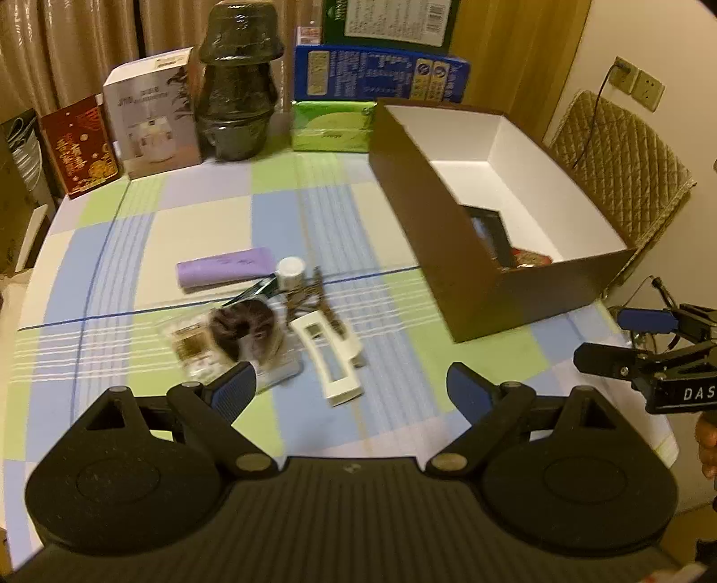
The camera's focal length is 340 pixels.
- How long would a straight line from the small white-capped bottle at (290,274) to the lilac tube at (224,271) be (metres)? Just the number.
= 0.080
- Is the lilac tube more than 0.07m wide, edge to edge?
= no
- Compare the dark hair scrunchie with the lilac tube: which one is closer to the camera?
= dark hair scrunchie
